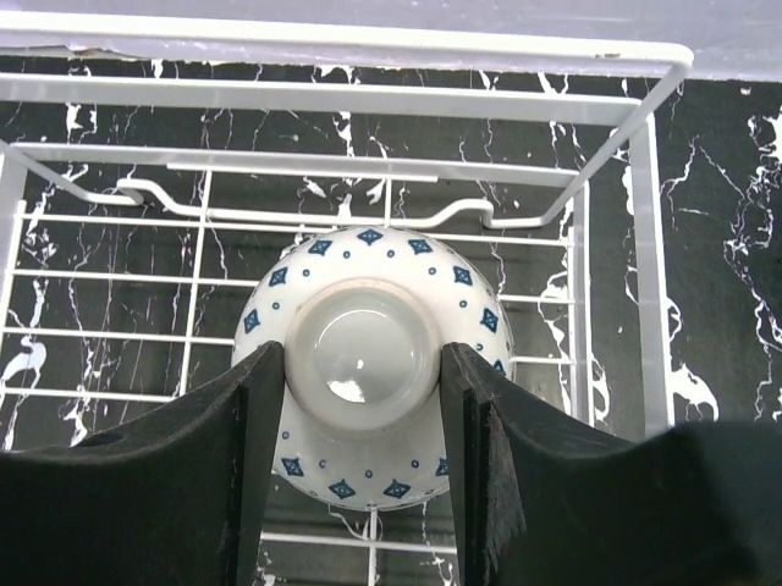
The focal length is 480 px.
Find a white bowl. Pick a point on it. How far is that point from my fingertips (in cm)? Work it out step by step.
Where the fingertips would meet: at (365, 351), depth: about 14.9 cm
White bowl: at (364, 304), depth: about 14.9 cm
Ahead = object depth - fingertip depth = 14.9 - 14.9 = 0.0 cm
Right of the fingertips: about 0.0 cm
Down from the fingertips: about -1.5 cm
Total distance = sqrt(ahead^2 + right^2 + down^2) = sqrt(0.0^2 + 0.0^2 + (-1.5)^2) = 1.5 cm
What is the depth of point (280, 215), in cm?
26.2
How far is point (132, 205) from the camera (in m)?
0.266
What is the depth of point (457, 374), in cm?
12.3
